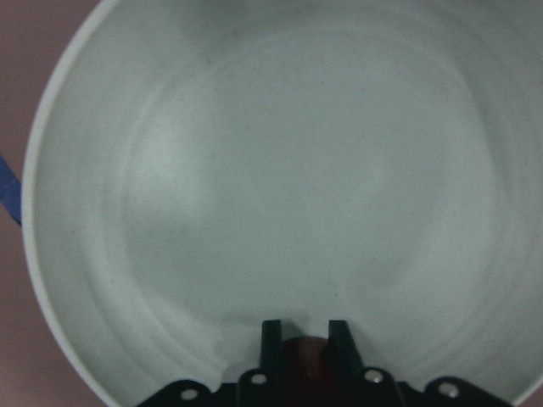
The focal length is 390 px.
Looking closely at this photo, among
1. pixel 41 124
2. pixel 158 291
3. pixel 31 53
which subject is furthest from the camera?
pixel 158 291

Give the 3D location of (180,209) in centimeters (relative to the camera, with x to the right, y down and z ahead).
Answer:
(-3.4, 0.3, 14.2)

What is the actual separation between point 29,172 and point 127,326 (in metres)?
0.065

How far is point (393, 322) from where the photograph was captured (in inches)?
6.42

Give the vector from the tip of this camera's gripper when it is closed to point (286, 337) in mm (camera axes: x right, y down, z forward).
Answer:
(-7, -3, 0)

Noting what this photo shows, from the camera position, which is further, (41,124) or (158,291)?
(158,291)

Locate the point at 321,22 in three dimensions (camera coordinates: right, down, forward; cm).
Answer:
(1.5, -5.9, 12.8)

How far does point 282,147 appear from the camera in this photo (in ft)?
0.458

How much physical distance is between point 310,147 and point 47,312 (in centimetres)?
10.2

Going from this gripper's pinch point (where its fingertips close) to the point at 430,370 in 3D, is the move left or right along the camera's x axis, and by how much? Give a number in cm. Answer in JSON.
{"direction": "right", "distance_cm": 5.4}

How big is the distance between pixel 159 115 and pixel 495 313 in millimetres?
152

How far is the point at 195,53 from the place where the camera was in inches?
4.92

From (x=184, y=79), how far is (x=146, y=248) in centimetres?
6.1

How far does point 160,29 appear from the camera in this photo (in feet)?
0.377

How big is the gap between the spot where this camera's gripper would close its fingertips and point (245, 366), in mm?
26

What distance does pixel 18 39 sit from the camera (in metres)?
0.126

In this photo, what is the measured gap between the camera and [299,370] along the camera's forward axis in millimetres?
142

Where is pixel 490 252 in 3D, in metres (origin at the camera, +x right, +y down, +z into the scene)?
(0.086, 0.020, 0.157)

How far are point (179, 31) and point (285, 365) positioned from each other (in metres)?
0.120

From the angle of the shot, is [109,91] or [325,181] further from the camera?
[325,181]

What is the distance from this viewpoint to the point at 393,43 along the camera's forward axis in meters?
0.132

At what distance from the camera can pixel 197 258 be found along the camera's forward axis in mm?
148

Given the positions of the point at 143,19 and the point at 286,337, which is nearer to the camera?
the point at 143,19

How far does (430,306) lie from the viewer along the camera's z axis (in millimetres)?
162

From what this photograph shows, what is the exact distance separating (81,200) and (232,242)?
0.175 ft

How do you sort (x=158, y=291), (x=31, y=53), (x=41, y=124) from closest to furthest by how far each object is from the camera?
(x=41, y=124)
(x=31, y=53)
(x=158, y=291)
